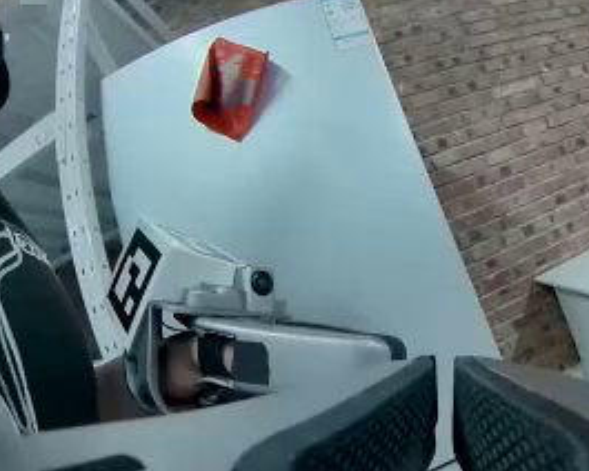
Q: Tell me the distance between point x=454, y=323 and point x=567, y=283. [cm] No need to be exact. Leave out the unit.
A: 64
Q: From the camera's point of view, how much farther is point x=234, y=1 than point x=454, y=323 (cm)? No need to be exact. Leave out the unit.
A: 86
Q: Tell me by how much point x=567, y=283 is farther from the camera than point x=267, y=87. [cm] No need to be exact. Leave out the unit.
A: 23
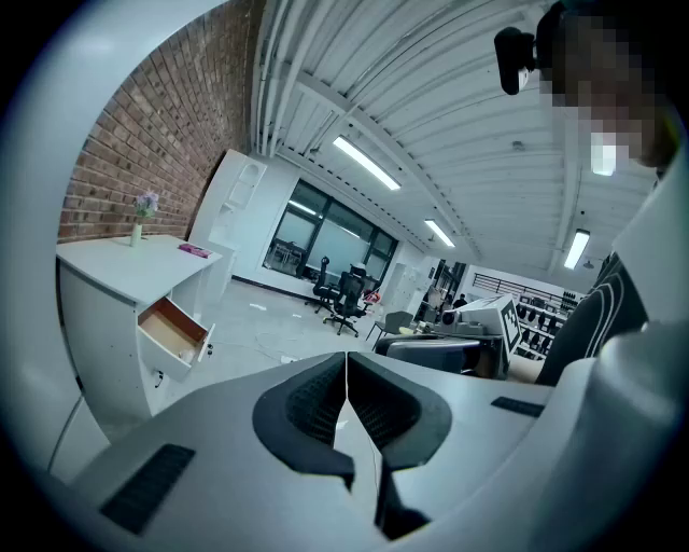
Q: Tell me the distance between point x=236, y=218 and point x=371, y=143. [cm] No need to be exact. Leave out the unit.
A: 297
Q: From the camera's point of view, how much farther is point x=320, y=327 than point x=204, y=187 (cm)? No need to be exact. Leave out the unit.
A: 124
Q: Tell me by how much point x=272, y=268 is farther from the camera than point x=371, y=143. [cm] No need to be exact. Leave out the unit.
A: 162
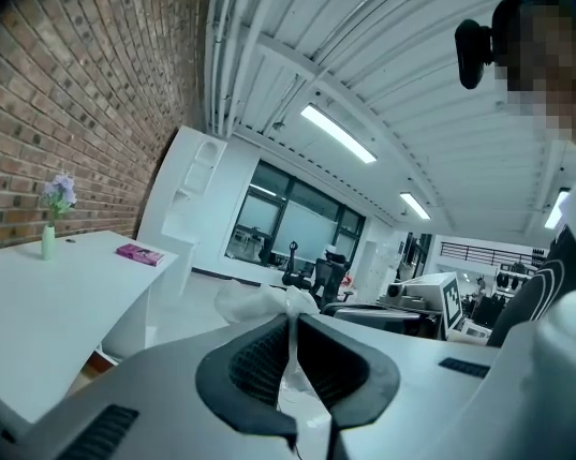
Q: Tell me the distance between point x=382, y=221 and point x=360, y=108. [cm] No need to be exact. Leave out the unit.
A: 386
Q: From the camera's point of view, how much farther is point x=392, y=134 than point x=174, y=326 (cm)? No need to be exact. Leave out the unit.
A: 57
Q: Tell me by how much point x=382, y=221 is farther from the camera than point x=360, y=108. [cm] No need to be exact. Leave out the unit.
A: 303
